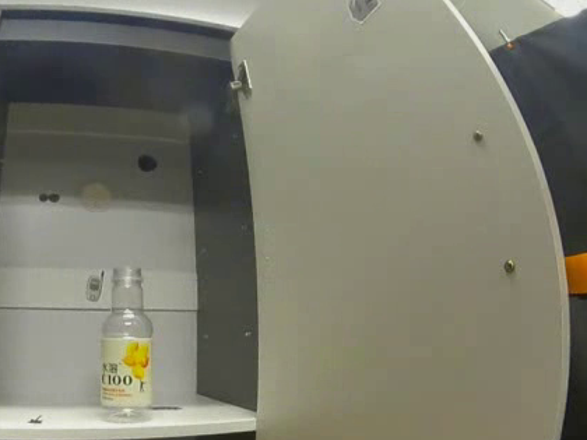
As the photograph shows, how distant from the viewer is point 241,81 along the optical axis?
0.627m

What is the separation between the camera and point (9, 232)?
62.8 cm

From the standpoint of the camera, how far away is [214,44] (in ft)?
2.134

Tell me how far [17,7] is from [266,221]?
0.496 m

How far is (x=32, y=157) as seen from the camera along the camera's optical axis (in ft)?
2.252

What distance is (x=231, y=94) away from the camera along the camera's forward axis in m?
0.657

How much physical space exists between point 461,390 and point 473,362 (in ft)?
0.075

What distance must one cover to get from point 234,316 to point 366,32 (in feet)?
1.486

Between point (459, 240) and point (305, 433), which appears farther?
point (305, 433)

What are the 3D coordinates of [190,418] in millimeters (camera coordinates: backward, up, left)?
(-457, -257, 107)

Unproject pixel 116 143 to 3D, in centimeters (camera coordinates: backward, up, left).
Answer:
(-77.7, 17.1, 31.2)

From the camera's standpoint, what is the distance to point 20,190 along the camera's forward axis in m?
0.658

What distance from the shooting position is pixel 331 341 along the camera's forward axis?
410mm

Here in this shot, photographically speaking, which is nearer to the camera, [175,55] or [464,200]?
[464,200]

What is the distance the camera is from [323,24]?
46.0 centimetres

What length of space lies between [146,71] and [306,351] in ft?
1.745

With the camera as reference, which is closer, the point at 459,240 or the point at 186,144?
the point at 459,240

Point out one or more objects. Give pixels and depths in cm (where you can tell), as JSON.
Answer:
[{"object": "cabinet door", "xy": [399, 257], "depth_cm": 35.9}, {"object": "white shelf", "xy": [90, 421]}, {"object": "clear bottle", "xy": [129, 345]}]
